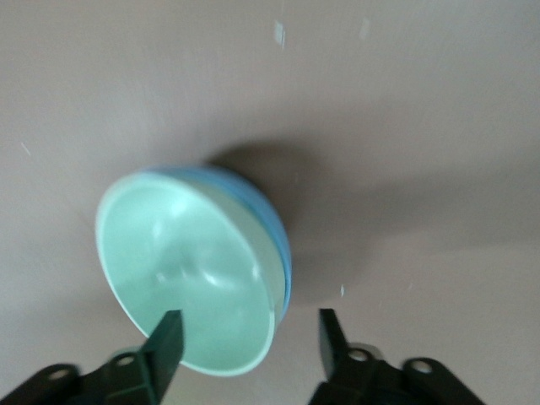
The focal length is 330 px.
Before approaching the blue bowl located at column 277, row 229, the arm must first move 0.014 m right and 0.039 m up.
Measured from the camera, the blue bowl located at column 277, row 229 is 0.202 m away.
